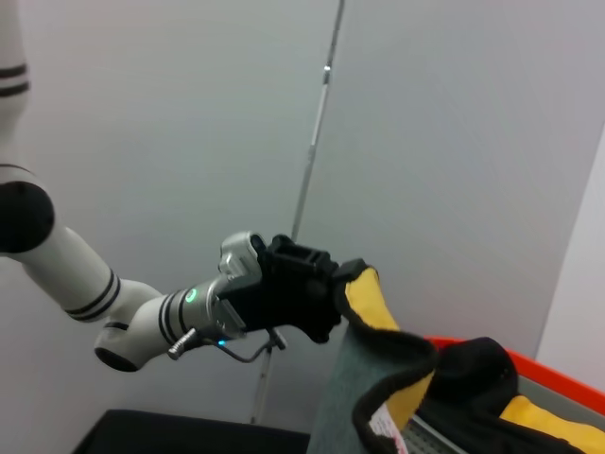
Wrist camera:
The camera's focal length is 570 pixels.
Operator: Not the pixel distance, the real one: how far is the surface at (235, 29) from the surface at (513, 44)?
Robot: Roughly 351 mm.
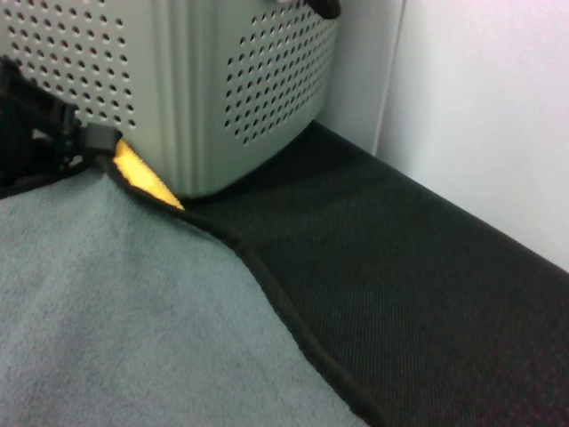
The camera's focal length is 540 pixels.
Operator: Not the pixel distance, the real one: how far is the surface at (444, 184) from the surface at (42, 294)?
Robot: Roughly 328 mm.
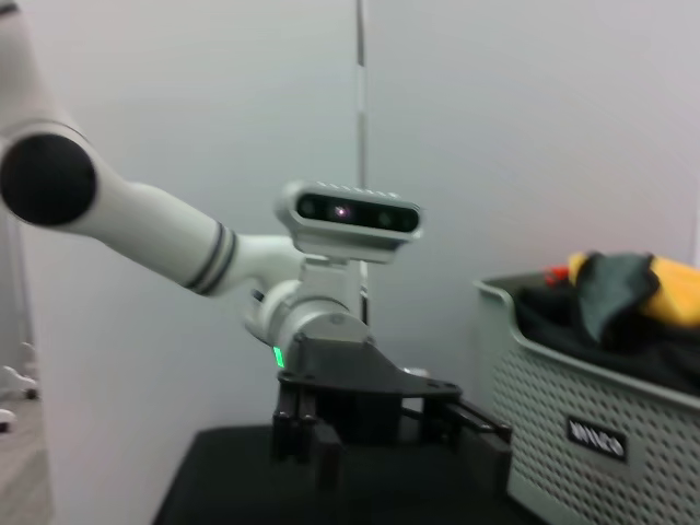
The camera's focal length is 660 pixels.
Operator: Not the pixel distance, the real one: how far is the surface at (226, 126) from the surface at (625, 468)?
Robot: Roughly 472 mm.
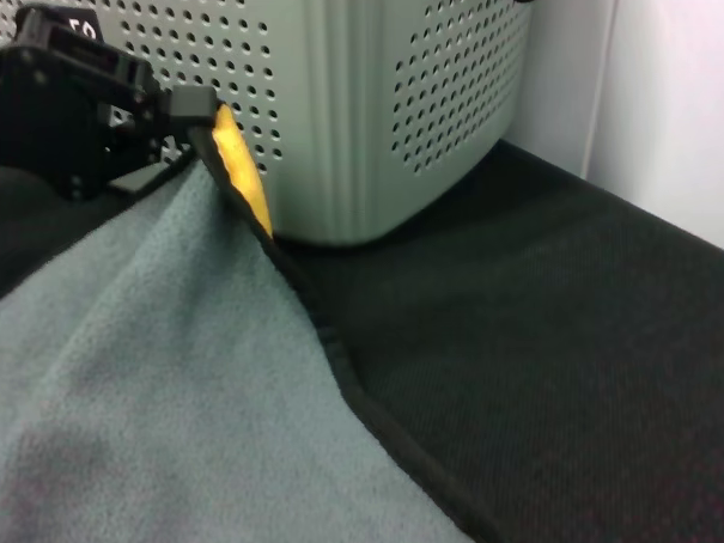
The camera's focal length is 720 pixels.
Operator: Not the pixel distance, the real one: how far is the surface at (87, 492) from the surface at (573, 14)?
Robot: Roughly 398 mm.
